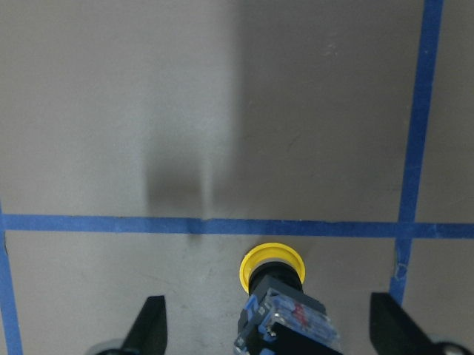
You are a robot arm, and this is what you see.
Please report the distance between the fingertips and the yellow button at pixel (278, 296). (Unit: m) Return JSON.
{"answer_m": 0.012}
